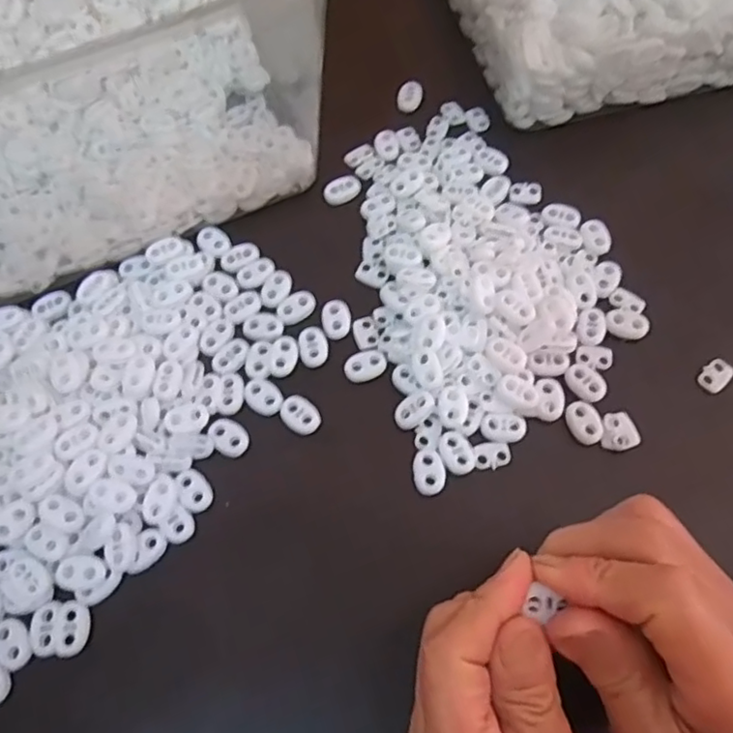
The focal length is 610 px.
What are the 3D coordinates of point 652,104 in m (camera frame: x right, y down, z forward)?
(0.190, -0.174, 0.408)

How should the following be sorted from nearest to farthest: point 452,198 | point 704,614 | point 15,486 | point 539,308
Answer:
point 704,614, point 15,486, point 539,308, point 452,198

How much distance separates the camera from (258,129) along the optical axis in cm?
39.6

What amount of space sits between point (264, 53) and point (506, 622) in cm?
37.7

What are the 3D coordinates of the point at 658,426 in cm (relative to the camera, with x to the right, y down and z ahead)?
(15.0, 3.1, 31.6)

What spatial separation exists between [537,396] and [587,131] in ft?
0.654

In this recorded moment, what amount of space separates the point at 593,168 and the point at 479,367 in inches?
6.45

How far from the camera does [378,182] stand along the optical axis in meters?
0.386

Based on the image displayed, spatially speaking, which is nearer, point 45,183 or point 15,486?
point 15,486

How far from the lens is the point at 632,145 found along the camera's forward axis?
39.8 cm

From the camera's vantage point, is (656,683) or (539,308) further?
(539,308)

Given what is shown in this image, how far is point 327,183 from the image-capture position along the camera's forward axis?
0.389m

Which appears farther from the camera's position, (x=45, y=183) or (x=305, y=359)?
(x=45, y=183)

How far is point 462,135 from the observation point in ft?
1.330

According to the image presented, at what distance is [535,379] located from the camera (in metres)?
0.325

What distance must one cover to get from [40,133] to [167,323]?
157 millimetres

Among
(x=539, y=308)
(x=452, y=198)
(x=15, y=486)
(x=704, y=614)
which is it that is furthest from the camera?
(x=452, y=198)

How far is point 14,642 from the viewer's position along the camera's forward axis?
279 mm

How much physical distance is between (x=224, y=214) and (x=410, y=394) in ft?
0.537

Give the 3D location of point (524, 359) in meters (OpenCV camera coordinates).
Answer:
(0.084, -0.004, 0.326)

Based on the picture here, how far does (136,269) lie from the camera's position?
1.196ft

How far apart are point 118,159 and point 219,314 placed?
4.80 inches

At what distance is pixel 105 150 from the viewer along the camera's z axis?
1.261 feet
